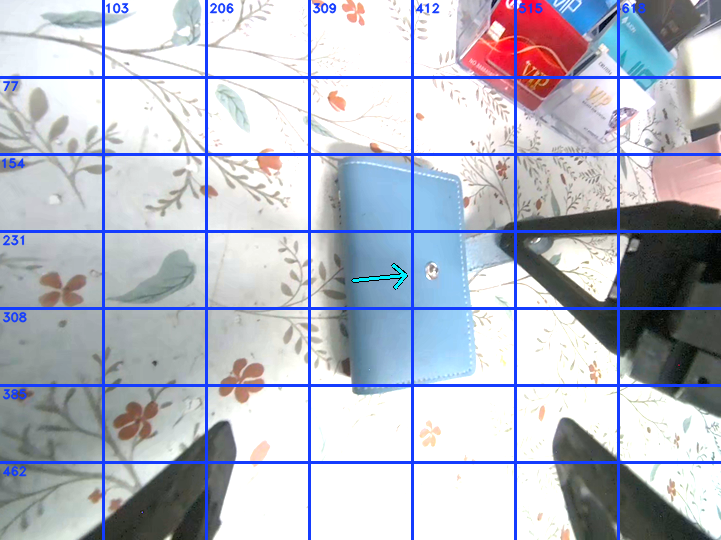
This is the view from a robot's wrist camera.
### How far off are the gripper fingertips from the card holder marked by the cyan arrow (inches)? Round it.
About 3 inches

